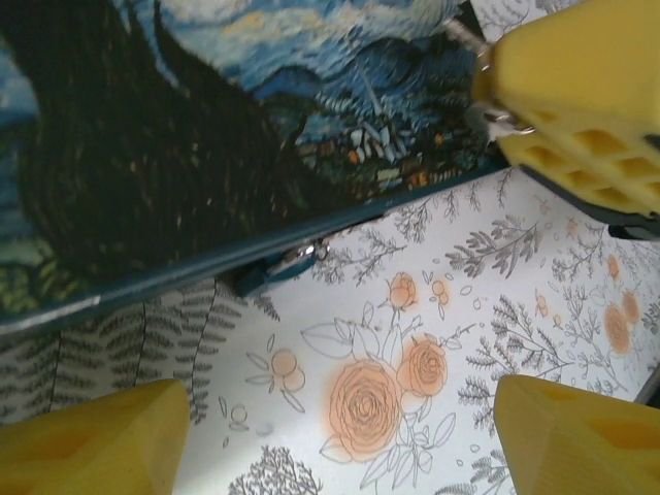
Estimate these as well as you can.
If this photo were cropped to just its left half, would most of the Starry Night box at (x=227, y=134) survive the crop?

Yes.

Hit the Starry Night box at (x=227, y=134) from its left side, as seen in the image: would it move toward the picture's middle?

Yes.

